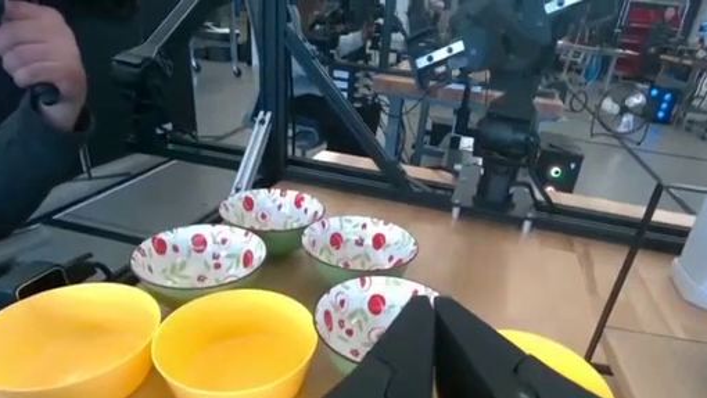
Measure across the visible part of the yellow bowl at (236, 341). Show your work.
Real span ~ 13.0 cm
Opposite edges: (153, 349), (313, 349)
Span in the image = 313 - 153 = 160 px
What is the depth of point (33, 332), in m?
0.37
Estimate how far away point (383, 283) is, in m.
0.46
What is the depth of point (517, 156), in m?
0.64
